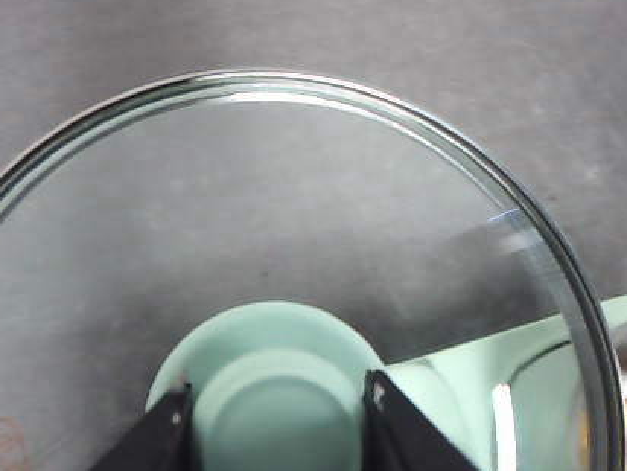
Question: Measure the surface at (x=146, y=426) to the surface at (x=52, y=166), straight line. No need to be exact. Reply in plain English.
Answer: They're about 7 cm apart.

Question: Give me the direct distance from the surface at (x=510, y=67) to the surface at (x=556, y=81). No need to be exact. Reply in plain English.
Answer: About 4 cm apart.

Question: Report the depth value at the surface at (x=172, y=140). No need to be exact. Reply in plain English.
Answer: The surface at (x=172, y=140) sits about 48 cm away.

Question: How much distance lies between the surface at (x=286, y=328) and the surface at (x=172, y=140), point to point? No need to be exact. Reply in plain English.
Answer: 38 cm

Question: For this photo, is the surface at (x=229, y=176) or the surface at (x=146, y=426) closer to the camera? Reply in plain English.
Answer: I'd say the surface at (x=146, y=426).

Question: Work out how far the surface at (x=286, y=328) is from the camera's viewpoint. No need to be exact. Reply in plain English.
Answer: 12 cm.

